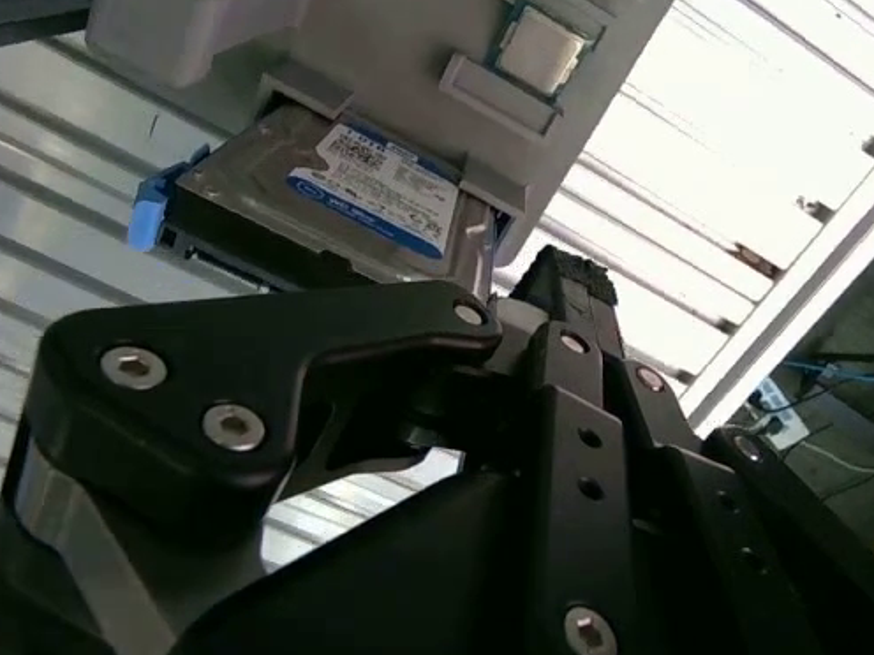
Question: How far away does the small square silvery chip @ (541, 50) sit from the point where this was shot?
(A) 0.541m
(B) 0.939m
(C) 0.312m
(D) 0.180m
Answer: C

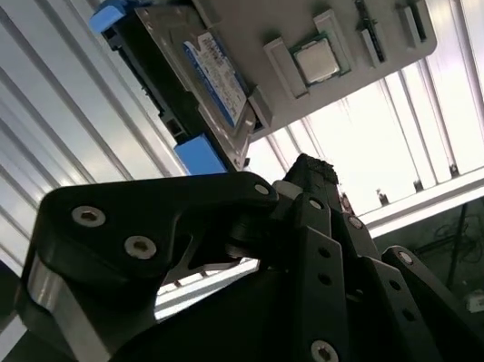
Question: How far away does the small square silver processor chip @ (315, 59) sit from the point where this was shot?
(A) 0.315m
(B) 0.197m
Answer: A

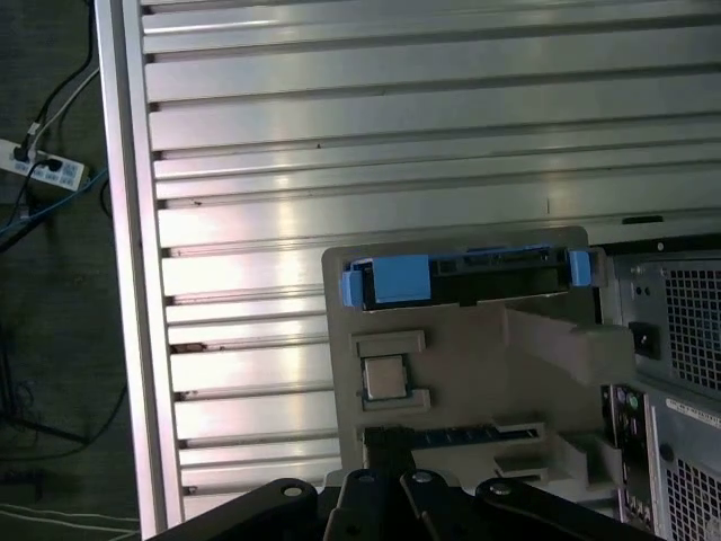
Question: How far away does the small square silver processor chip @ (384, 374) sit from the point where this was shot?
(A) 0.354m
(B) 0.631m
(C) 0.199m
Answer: A

